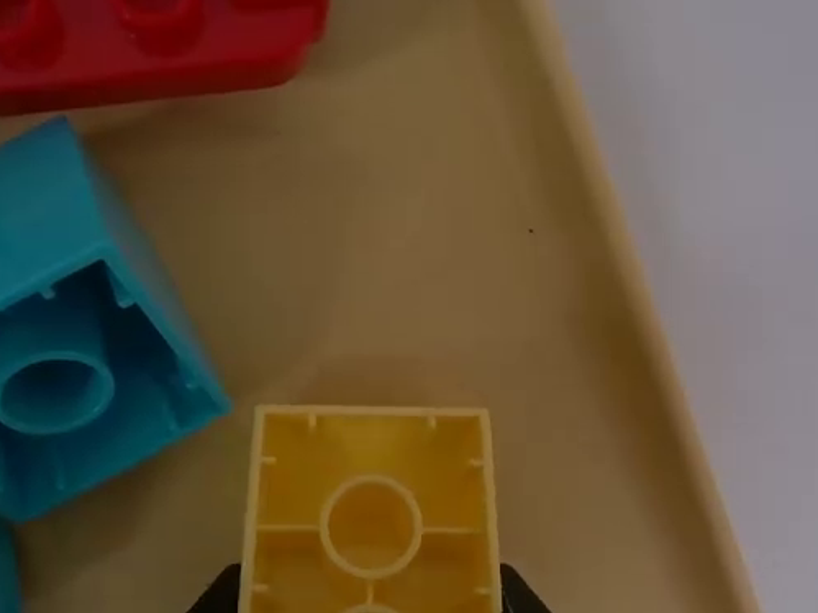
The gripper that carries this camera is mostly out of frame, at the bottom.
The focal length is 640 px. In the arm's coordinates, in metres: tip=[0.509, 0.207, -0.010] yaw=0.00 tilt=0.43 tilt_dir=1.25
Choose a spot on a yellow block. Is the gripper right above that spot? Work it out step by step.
Yellow block: at (369, 581)
Where the gripper would land: (360, 602)
Error right in the picture ≈ -0.001 m
Error up in the picture ≈ 0.009 m
Picture right, in the arm's axes = (cos(yaw), sin(yaw)) = (cos(0.00), sin(0.00)) = (1.000, 0.000)
Picture up, in the arm's axes = (-sin(yaw), cos(yaw)) = (0.000, 1.000)
Move = error right × picture right + error up × picture up = -0.001 × (1.000, 0.000) + 0.009 × (0.000, 1.000) = (-0.001, 0.009) m
Target = tip + move = (0.509, 0.207) + (-0.001, 0.009) = (0.508, 0.216) m
Distance to move = √((-0.001)² + 0.009²) = 0.009 m
Lined up (within 0.02 m)? 0.009 < 0.02, so yes
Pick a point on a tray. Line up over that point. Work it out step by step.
Tray: at (638, 317)
Where the gripper would land: (360, 602)
Error right in the picture ≈ 0.045 m
Error up in the picture ≈ 0.042 m
Picture right, in the arm's axes = (cos(yaw), sin(yaw)) = (cos(0.00), sin(0.00)) = (1.000, 0.000)
Picture up, in the arm's axes = (-sin(yaw), cos(yaw)) = (0.000, 1.000)
Move = error right × picture right + error up × picture up = 0.045 × (1.000, 0.000) + 0.042 × (0.000, 1.000) = (0.045, 0.042) m
Target = tip + move = (0.509, 0.207) + (0.045, 0.042) = (0.554, 0.249) m
Distance to move = √(0.045² + 0.042²) = 0.062 m
Lined up before moving (within 0.02 m)? 0.062 ≥ 0.02, so no
